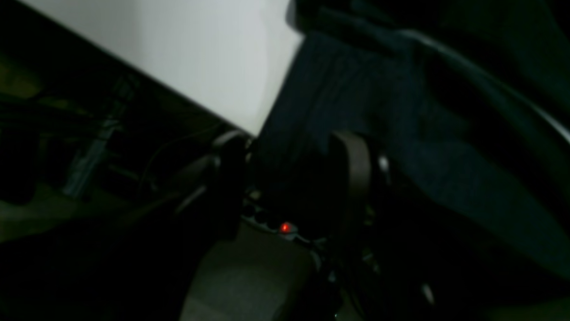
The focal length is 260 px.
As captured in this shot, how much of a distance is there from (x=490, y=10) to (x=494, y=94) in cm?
4.6

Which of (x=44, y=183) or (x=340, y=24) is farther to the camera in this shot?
(x=44, y=183)

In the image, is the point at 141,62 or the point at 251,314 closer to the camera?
the point at 141,62

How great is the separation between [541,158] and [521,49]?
2.16 inches

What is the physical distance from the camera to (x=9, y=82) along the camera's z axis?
842mm

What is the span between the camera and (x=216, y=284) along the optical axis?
832 mm

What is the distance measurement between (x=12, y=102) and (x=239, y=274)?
2.294 ft

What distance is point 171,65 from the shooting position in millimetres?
123

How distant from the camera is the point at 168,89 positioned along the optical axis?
0.415ft

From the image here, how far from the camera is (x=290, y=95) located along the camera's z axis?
121mm

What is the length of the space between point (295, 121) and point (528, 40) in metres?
0.123

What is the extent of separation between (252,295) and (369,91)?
86.4 cm

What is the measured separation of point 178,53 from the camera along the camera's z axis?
124 mm

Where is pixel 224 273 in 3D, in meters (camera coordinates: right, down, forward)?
(-0.194, 0.364, 0.834)

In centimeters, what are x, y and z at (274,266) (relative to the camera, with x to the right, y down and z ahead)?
(-3.2, 34.3, 83.9)

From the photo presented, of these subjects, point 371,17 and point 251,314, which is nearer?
point 371,17

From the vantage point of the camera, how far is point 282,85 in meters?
0.125

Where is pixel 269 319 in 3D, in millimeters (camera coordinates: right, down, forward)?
(-51, 512, 828)

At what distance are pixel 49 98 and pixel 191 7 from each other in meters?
0.998

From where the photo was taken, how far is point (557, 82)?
125mm

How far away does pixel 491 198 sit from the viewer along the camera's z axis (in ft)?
0.391
